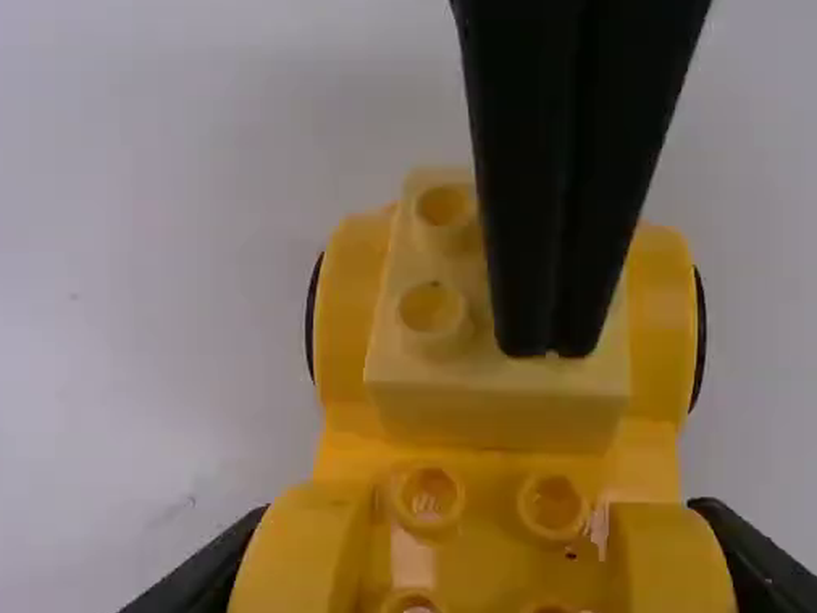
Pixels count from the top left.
For the yellow taxi seen at (301, 592), what's the left/right correction for the gripper?
[A] left 20 mm
[B] right 20 mm
Answer: [A]
For the pale block seen at (494, 408), what's the left/right correction for the gripper (mm)? A rough figure will do.
Answer: Right 1 mm.
